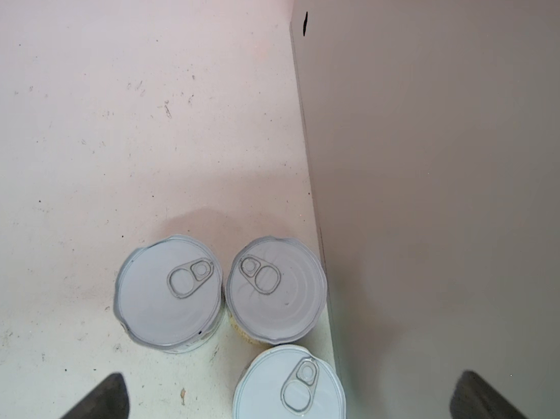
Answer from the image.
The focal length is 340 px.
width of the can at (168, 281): 2.8 inches.
